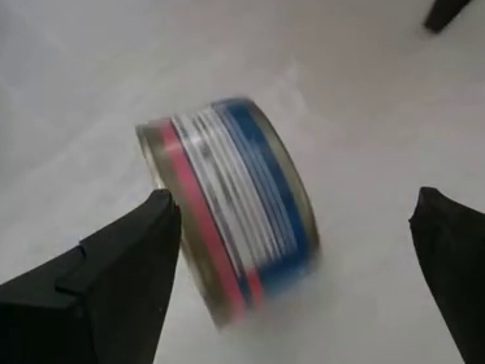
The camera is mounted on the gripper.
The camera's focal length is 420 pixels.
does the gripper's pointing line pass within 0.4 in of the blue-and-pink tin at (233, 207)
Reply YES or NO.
NO.

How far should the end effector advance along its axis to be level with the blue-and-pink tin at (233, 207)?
2.1 cm ahead.

